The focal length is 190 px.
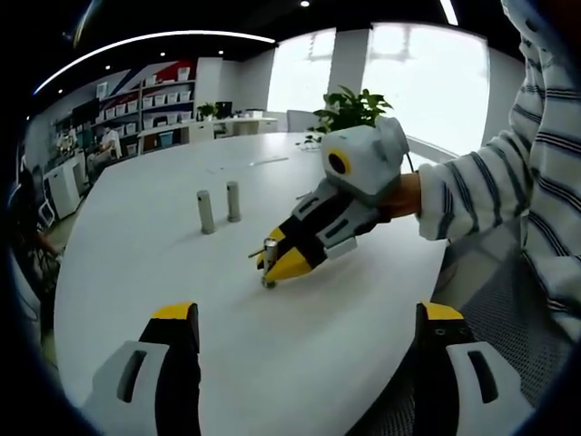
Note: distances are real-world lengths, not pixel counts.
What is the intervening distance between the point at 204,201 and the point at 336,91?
3.063 metres

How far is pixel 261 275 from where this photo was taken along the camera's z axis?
222mm

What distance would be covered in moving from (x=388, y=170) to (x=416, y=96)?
8.513 ft

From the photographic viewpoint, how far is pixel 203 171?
1.630ft

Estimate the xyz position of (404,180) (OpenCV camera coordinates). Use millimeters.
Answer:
(121, -50, 205)

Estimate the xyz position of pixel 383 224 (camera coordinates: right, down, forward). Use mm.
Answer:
(157, 5, 358)

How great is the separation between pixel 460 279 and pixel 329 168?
0.302 m

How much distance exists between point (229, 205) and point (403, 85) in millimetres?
2714

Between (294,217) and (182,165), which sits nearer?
(294,217)

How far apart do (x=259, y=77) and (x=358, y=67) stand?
283.8cm

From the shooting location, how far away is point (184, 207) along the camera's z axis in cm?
32.5

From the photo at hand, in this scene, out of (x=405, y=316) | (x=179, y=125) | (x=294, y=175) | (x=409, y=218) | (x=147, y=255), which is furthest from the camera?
(x=179, y=125)

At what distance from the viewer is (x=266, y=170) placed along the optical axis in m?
0.540

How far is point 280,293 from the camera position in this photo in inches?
8.03

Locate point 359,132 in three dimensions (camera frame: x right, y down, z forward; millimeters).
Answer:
(50, -83, 158)

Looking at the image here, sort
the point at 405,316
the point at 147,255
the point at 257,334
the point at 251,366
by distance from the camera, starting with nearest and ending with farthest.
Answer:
1. the point at 251,366
2. the point at 257,334
3. the point at 405,316
4. the point at 147,255

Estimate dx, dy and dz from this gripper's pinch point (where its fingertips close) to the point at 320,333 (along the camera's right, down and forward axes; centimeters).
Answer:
(1.2, 5.2, 5.2)

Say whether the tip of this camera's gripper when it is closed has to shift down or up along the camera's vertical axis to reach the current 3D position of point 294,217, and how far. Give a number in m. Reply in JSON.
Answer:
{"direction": "up", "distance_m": 0.064}

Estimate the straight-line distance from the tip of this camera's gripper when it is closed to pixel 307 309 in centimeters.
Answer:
8.3

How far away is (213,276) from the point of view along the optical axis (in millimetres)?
208

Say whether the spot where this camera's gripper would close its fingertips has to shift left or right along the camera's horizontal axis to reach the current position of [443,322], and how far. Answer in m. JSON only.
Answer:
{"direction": "right", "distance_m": 0.069}

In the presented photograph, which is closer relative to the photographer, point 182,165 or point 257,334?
point 257,334

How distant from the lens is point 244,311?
178 mm

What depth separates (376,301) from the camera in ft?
0.675

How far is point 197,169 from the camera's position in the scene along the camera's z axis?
0.508m

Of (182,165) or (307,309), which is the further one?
(182,165)

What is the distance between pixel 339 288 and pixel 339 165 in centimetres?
14.1
